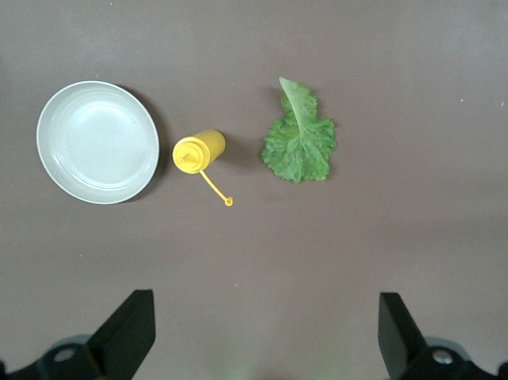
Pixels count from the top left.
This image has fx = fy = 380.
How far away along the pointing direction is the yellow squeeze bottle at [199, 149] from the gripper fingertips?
The yellow squeeze bottle at [199, 149]: 0.325 m.

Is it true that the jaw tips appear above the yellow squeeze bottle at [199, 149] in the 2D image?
No.

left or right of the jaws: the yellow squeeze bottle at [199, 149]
Left, as far as I can tell.

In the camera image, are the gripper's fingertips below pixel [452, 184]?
Yes.

